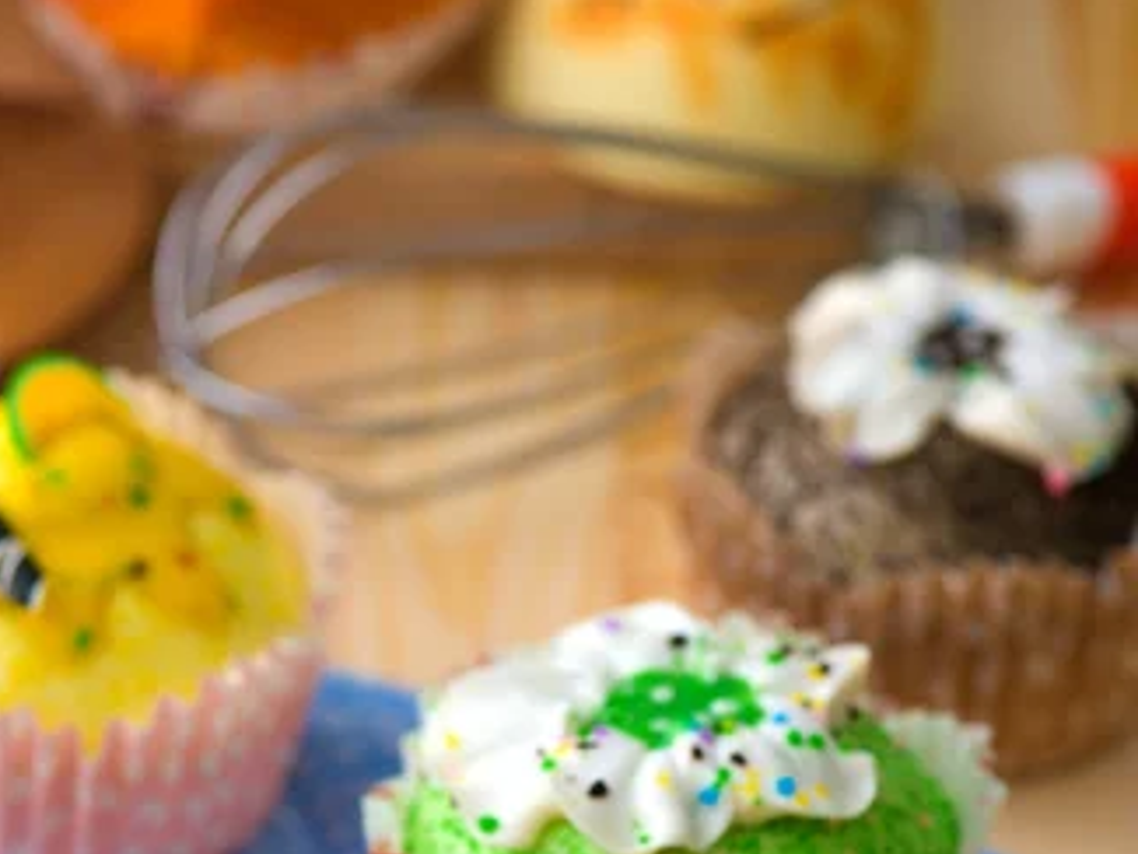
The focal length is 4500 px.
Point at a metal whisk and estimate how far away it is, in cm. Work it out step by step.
Position in the image: (512, 239)
Edges: (162, 330), (1073, 162)
Size in pixels = √((1073 - 162)² + (330 - 162)²) = 926 px
Actual size ≈ 13.0 cm
Distance from the camera = focal length × actual size / size in pixels = 4500 × 13.0 / 926 = 63.2 cm
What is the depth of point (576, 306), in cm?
63.9
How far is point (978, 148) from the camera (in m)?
0.691
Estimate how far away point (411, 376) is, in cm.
62.0
